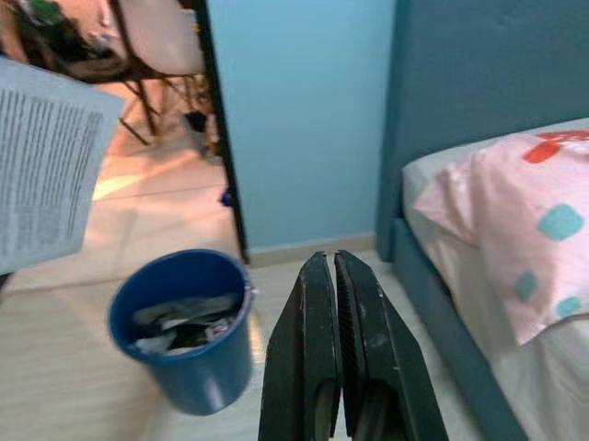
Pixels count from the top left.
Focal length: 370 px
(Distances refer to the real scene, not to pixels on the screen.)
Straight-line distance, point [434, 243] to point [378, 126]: 37 centimetres.
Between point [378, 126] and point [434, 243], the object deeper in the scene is point [378, 126].
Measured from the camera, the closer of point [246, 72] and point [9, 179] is point [9, 179].
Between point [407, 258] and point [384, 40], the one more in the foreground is point [384, 40].
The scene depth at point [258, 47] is 82 centimetres.
